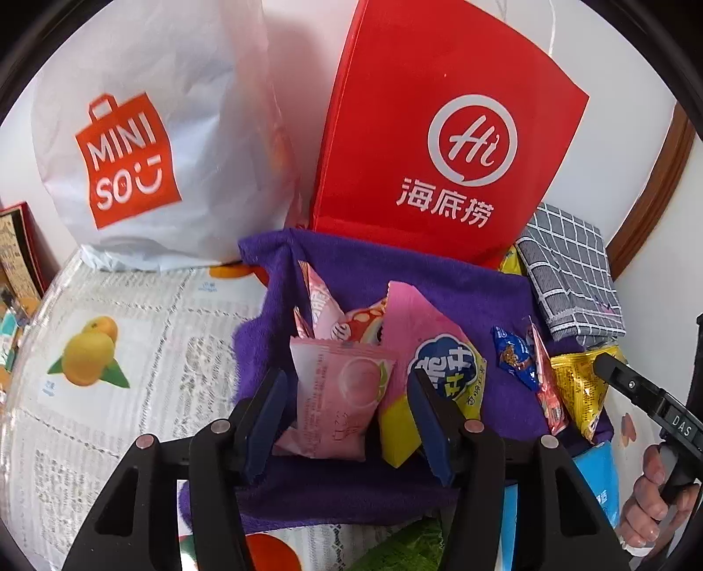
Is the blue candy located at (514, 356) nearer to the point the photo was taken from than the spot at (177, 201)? No.
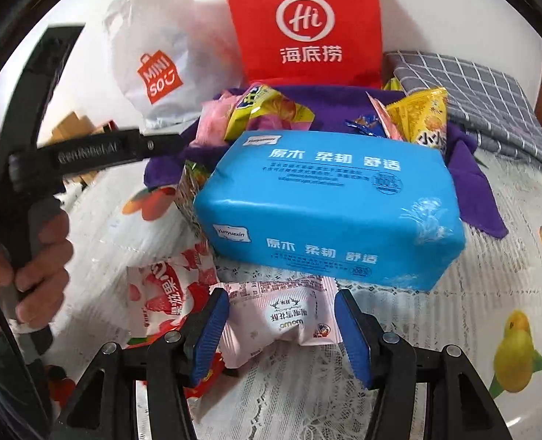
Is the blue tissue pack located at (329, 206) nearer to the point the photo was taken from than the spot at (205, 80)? Yes.
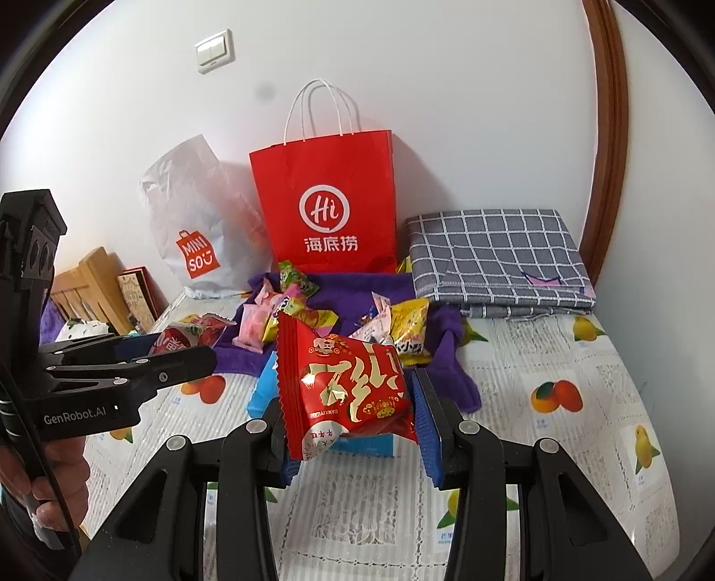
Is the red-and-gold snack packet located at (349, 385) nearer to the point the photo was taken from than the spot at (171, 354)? Yes.
